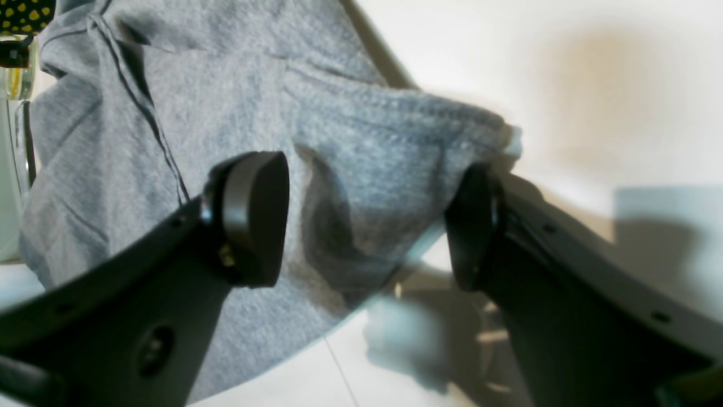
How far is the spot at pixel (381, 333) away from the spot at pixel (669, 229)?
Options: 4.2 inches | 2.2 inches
4.2 inches
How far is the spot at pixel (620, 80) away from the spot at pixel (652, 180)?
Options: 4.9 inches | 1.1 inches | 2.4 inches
1.1 inches
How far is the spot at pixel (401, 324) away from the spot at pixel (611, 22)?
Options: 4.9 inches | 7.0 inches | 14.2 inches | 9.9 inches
4.9 inches
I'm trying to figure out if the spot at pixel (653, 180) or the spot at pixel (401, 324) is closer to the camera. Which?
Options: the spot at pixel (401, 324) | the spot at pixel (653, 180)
the spot at pixel (653, 180)
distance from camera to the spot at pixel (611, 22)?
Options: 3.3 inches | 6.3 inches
3.3 inches
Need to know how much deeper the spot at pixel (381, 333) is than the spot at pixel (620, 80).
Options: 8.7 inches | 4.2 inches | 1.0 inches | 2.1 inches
2.1 inches
